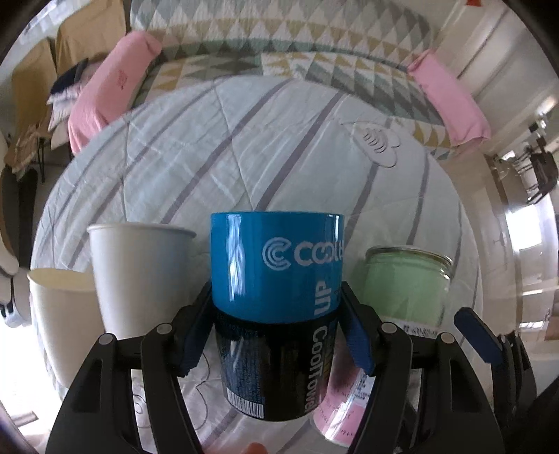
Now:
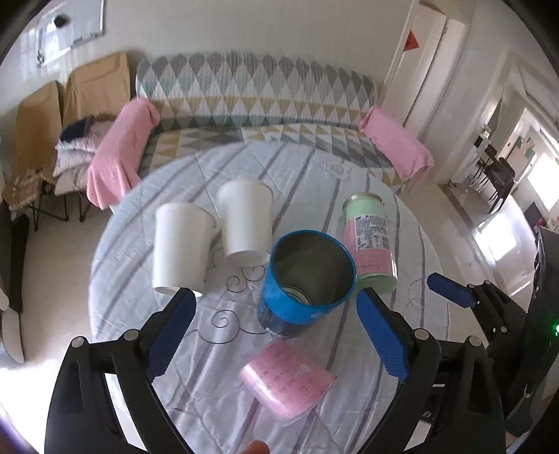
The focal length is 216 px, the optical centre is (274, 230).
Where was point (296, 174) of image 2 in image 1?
[291, 146]
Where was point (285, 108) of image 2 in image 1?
[318, 34]
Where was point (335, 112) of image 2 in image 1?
[382, 47]
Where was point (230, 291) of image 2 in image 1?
hidden
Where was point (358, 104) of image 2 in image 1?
[409, 44]
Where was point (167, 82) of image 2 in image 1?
[167, 8]
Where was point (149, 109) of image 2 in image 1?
[146, 41]
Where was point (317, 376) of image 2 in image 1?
out of view
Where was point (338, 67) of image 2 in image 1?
[388, 1]
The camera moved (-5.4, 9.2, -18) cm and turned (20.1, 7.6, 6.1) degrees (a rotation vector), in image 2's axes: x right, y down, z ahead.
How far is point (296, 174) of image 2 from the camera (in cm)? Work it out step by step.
Same point in image 1: (291, 146)
Lens distortion: small
Without the rotation = (291, 146) rotated by (-20.1, -7.6, -6.1) degrees = (257, 226)
Disparity in y = 226 − 174 = 52 px
Pixels from centre = 226 − 230 = -4 px
Depth = (focal length × move down − pixels from centre × move ahead) / disparity = (216 × 9.2 − (-4) × (-18)) / 52 = (1987.2 − 72) / 52 = 1915.2 / 52 = 36.8 cm
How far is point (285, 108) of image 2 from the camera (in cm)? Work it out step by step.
Same point in image 1: (318, 34)
Lens distortion: too large to triangulate
Depth ≈ 115.6 cm
